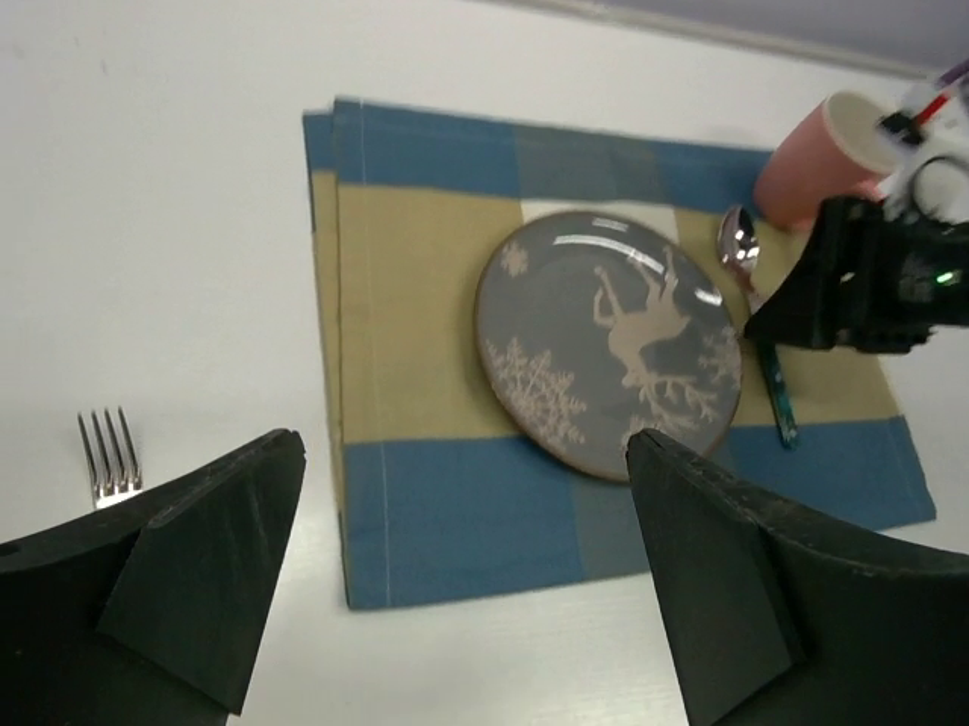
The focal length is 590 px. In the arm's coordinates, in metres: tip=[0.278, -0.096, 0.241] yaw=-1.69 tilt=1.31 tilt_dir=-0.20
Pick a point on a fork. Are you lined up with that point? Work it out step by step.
Fork: at (112, 468)
Spot straight below the gripper: (374, 548)
Error right in the picture ≈ -0.149 m
Error up in the picture ≈ 0.039 m
Picture right, in the arm's axes = (cos(yaw), sin(yaw)) = (cos(-1.69), sin(-1.69)) = (-0.119, -0.993)
Picture up, in the arm's axes = (-sin(yaw), cos(yaw)) = (0.993, -0.119)
Move = error right × picture right + error up × picture up = -0.149 × (-0.119, -0.993) + 0.039 × (0.993, -0.119) = (0.056, 0.143) m
New position = tip + move = (0.278, -0.096) + (0.056, 0.143) = (0.334, 0.047) m
Distance to move = √(0.056² + 0.143²) = 0.154 m
Lined up (within 0.02 m)? 0.154 ≥ 0.02, so no
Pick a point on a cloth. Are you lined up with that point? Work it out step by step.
Cloth: at (459, 510)
Spot straight below the gripper: (374, 548)
Error right in the picture ≈ 0.051 m
Error up in the picture ≈ 0.024 m
Picture right, in the arm's axes = (cos(yaw), sin(yaw)) = (cos(-1.69), sin(-1.69)) = (-0.119, -0.993)
Picture up, in the arm's axes = (-sin(yaw), cos(yaw)) = (0.993, -0.119)
Move = error right × picture right + error up × picture up = 0.051 × (-0.119, -0.993) + 0.024 × (0.993, -0.119) = (0.018, -0.053) m
New position = tip + move = (0.278, -0.096) + (0.018, -0.053) = (0.296, -0.149) m
Distance to move = √(0.018² + (-0.053)²) = 0.056 m
Lined up (within 0.02 m)? 0.056 ≥ 0.02, so no
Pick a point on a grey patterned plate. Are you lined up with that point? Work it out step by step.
Grey patterned plate: at (607, 339)
Spot straight below the gripper: (374, 548)
Error right in the picture ≈ 0.163 m
Error up in the picture ≈ 0.154 m
Picture right, in the arm's axes = (cos(yaw), sin(yaw)) = (cos(-1.69), sin(-1.69)) = (-0.119, -0.993)
Picture up, in the arm's axes = (-sin(yaw), cos(yaw)) = (0.993, -0.119)
Move = error right × picture right + error up × picture up = 0.163 × (-0.119, -0.993) + 0.154 × (0.993, -0.119) = (0.134, -0.180) m
New position = tip + move = (0.278, -0.096) + (0.134, -0.180) = (0.412, -0.276) m
Distance to move = √(0.134² + (-0.180)²) = 0.224 m
Lined up (within 0.02 m)? 0.224 ≥ 0.02, so no
